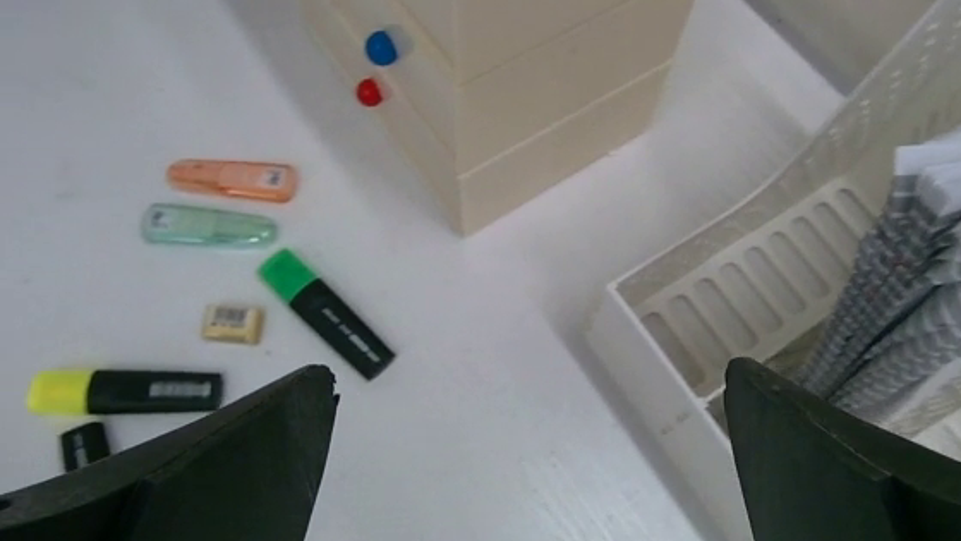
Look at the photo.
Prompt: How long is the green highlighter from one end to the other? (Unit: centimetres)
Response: 10.6

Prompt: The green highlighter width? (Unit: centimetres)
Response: 2.5

